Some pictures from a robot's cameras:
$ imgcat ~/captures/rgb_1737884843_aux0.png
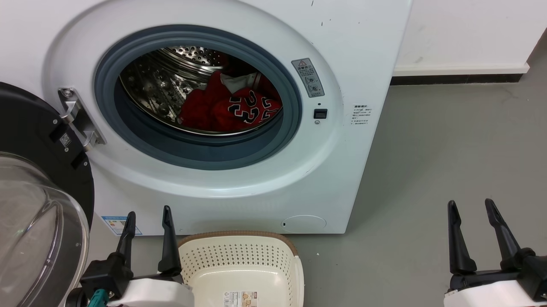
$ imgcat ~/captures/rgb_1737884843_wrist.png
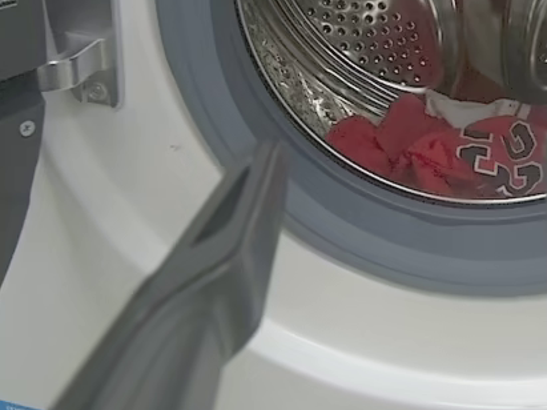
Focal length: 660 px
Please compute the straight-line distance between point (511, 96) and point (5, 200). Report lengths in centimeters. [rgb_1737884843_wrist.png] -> 55.7
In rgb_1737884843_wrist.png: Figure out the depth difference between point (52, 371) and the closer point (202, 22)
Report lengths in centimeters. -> 16.7
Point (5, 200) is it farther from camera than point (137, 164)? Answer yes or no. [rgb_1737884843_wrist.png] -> No.
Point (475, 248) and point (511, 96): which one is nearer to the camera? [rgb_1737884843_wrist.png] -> point (475, 248)
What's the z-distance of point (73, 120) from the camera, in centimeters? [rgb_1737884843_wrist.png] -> 40.7
